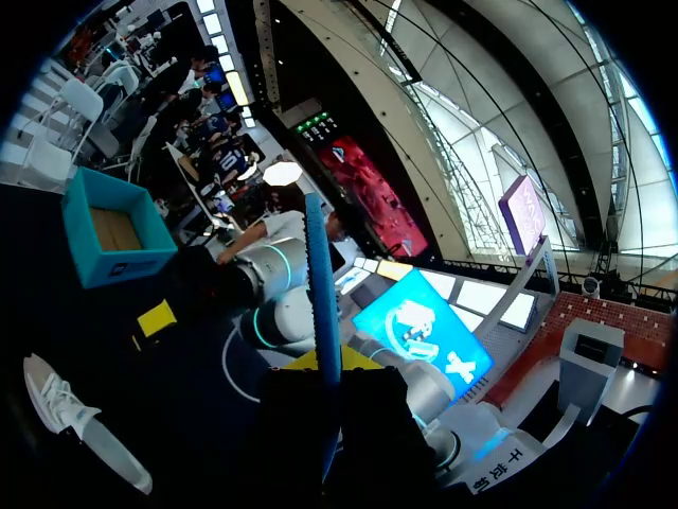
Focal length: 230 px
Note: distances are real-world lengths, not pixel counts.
Measured point to point, pixel <477, 159> and pixel <164, 242> are 5.5 m apart.
From the viewpoint of this photo, pixel <468, 212> is 4.9 m away.
From the viewpoint of this photo, pixel <164, 242> is 0.6 m away.
Going straight from pixel <411, 213> to pixel <193, 233> covers 5.7 m.
